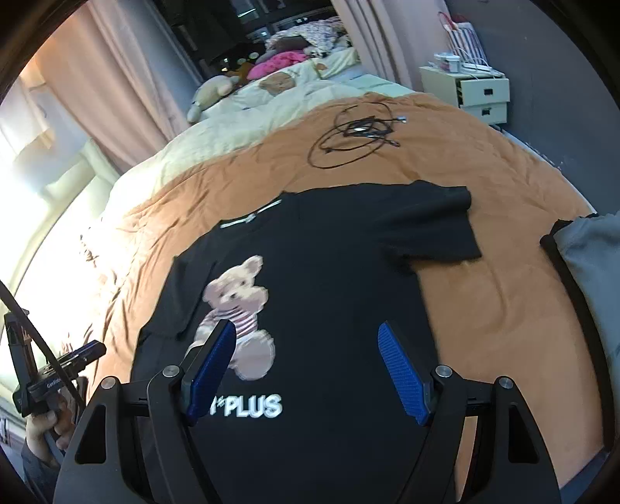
Question: Would pixel <518, 275> be farther from the viewpoint than pixel <357, 459>? Reply YES or NO.
Answer: YES

Question: From the camera's point of view, is pixel <456, 340> more than 40cm away? Reply YES or NO.
Answer: NO

Question: Check whether the distance from the camera to pixel <433, 115> is below 40cm. Reply YES or NO.
Answer: NO

Question: Which is the more distant of pixel <473, 204> and pixel <465, 305>?
Answer: Pixel <473, 204>

Question: Guess how far pixel <471, 204> is from the lens. In cm, please.
Answer: 33.9cm

Question: Q: distance between pixel <471, 204> and pixel <456, 340>, in cm?
Answer: 23.3cm

Question: Could you work out the distance between pixel <357, 459> and pixel <465, 305>, in cm?
Answer: 22.6cm

